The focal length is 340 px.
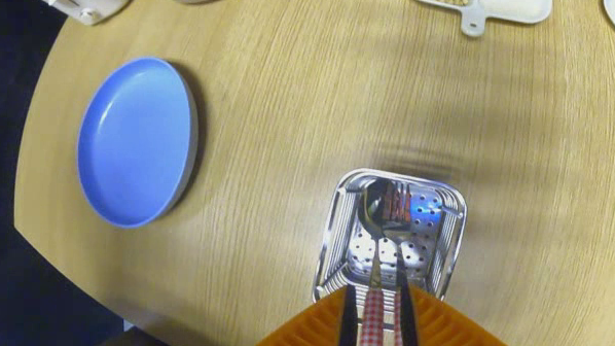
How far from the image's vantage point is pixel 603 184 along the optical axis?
0.667 feet

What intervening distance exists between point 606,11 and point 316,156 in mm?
346

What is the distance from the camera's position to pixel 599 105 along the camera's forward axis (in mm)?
206

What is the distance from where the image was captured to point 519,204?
231 millimetres

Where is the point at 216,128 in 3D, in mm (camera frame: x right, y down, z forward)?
(-93, -50, 330)

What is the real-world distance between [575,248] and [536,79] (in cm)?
17.4

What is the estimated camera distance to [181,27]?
363mm

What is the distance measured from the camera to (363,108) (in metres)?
0.28

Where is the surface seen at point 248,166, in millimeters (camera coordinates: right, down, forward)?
(-56, -7, 315)

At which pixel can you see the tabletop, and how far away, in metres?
(513, 163), 0.234 metres

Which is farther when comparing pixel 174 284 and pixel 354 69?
pixel 174 284

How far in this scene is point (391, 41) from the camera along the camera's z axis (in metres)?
0.28

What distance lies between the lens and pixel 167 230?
34.7 cm

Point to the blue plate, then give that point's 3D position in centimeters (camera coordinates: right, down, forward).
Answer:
[137, 140], at (-20.0, -3.9, 35.4)

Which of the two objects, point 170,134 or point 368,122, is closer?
point 368,122

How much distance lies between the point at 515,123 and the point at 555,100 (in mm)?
47

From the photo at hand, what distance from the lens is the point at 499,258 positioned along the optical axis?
23.4 centimetres

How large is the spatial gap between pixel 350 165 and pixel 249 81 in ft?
0.46

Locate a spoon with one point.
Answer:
[374, 209]

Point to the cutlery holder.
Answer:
[340, 245]
